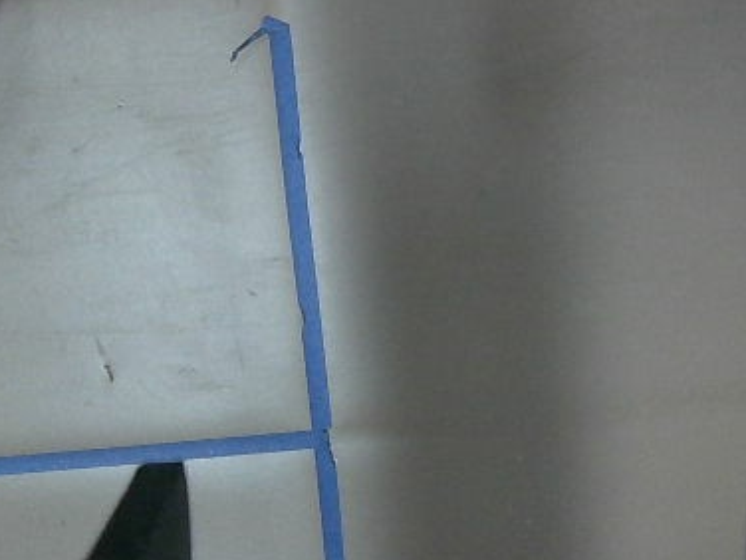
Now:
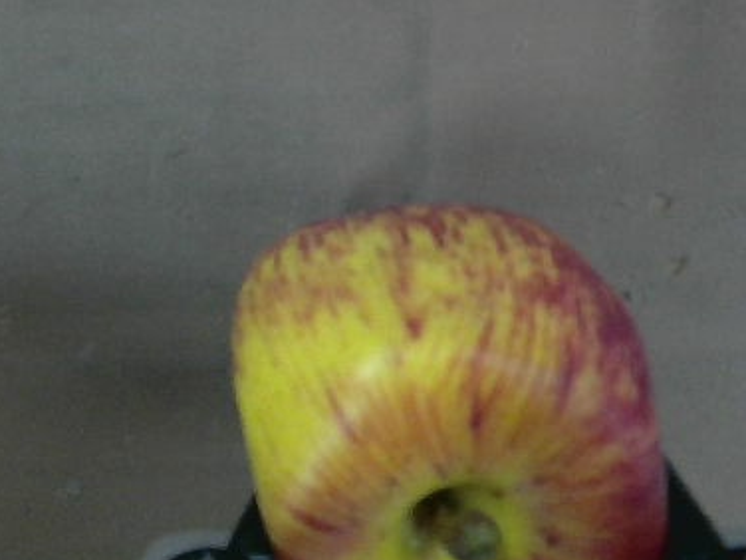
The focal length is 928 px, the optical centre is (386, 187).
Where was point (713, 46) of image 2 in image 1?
out of view
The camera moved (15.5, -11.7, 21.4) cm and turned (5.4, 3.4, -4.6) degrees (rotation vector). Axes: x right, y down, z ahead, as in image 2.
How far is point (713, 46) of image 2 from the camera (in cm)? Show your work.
In image 1: out of view, so can't triangulate
Depth by eye ≈ 19.5 cm
